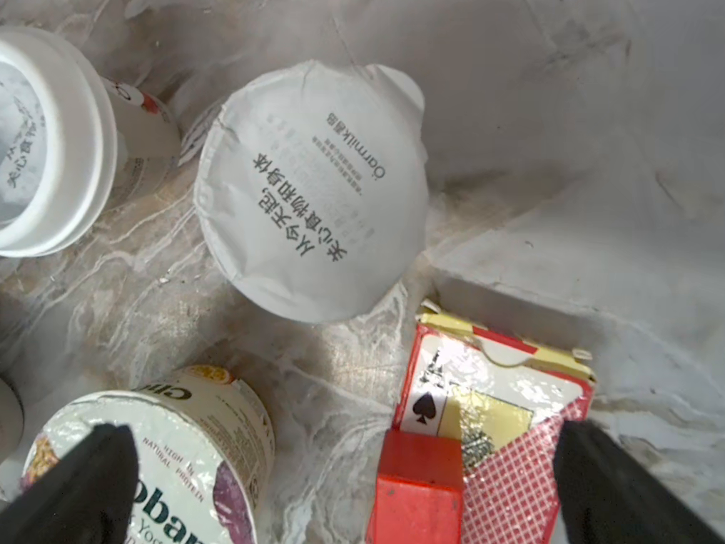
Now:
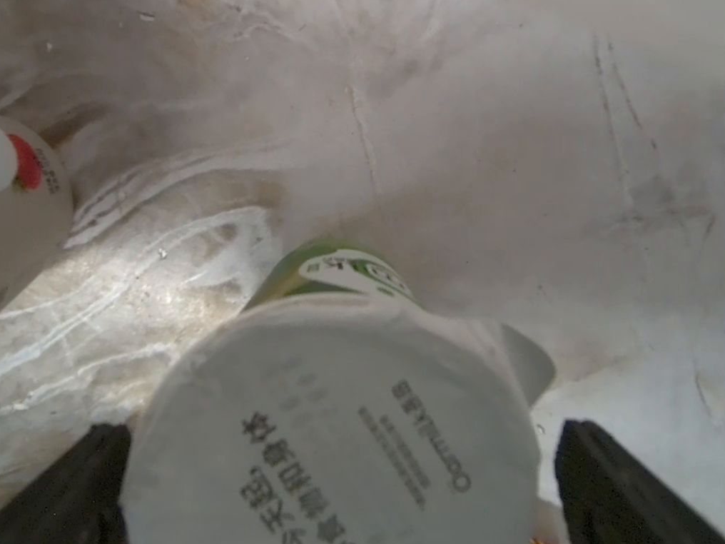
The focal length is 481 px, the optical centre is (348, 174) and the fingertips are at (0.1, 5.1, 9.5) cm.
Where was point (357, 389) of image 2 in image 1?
[309, 125]
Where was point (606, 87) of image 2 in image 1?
out of view
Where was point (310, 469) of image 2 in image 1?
[294, 184]
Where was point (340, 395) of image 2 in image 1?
[301, 131]
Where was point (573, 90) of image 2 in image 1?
out of view
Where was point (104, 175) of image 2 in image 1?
[195, 114]
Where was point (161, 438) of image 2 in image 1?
[213, 181]
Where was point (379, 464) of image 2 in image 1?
[331, 171]
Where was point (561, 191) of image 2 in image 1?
[496, 51]
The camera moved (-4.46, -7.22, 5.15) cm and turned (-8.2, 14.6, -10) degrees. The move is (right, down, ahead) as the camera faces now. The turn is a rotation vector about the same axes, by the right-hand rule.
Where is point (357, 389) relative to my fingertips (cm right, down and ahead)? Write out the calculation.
In image 1: (309, 125)
Lens distortion: small
Corrected for the turn = (309, 125) rotated by (8.2, -14.6, 10) degrees = (194, 31)
Parallax in y = 31 − 389 = -358 px
Pixels from centre = 31 − 174 = -143 px
Depth = (focal length × move down − pixels from centre × move ahead) ÷ parallax = (481 × (-7.22) − (-143) × 5.15) ÷ (-358) = (-3472.82 − (-736.45)) ÷ (-358) = -2736.37 ÷ (-358) = 7.6 cm
Right of the camera ≈ 0.2 cm
Down from the camera ≈ 3.2 cm
From the fingertips = (right, down, depth) − fingertips = (0.2, 3.2, 7.6) − (0.1, 5.1, 9.5) = (0.1, -1.9, -1.9) cm
Would closing now pinch that exact spot? no
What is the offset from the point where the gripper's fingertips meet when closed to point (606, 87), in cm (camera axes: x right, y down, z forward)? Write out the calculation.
In image 1: out of view, so can't triangulate
Estimated depth ≈ 14.0 cm
Right of the camera = (x − centre x) × depth ÷ focal length = (606 − 348) × 14.0 ÷ 481 = 7.5 cm
Down from the camera = (y − centre y) × depth ÷ focal length = (87 − 174) × 14.0 ÷ 481 = -2.5 cm
From the fingertips = (right, down, depth) − fingertips = (7.5, -2.5, 14.0) − (0.1, 5.1, 9.5) = (7.4, -7.6, 4.5) cm
Would closing now pinch that exact spot? no
